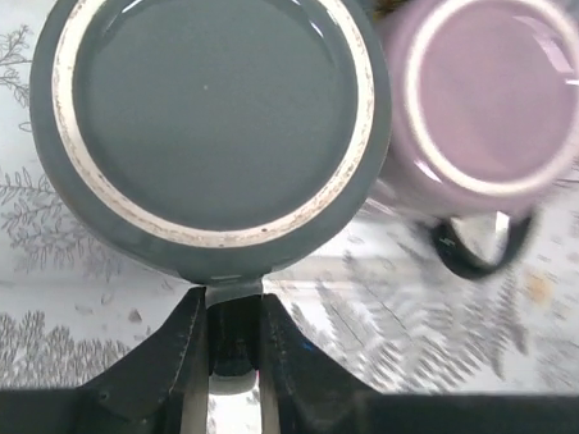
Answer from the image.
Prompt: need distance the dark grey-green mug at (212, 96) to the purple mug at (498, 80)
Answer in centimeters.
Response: Approx. 11.2 centimetres

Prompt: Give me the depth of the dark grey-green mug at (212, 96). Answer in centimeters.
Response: Approx. 11.0 centimetres

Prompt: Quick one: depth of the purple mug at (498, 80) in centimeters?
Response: Approx. 17.8 centimetres

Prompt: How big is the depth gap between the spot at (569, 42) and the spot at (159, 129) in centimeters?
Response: Approx. 7.5 centimetres

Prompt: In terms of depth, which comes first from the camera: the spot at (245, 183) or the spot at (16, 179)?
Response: The spot at (245, 183)

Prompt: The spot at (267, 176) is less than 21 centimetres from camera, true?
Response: Yep

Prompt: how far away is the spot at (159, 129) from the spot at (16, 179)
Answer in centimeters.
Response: Approx. 14.2 centimetres

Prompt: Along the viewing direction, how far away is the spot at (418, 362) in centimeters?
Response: Approx. 26.8 centimetres

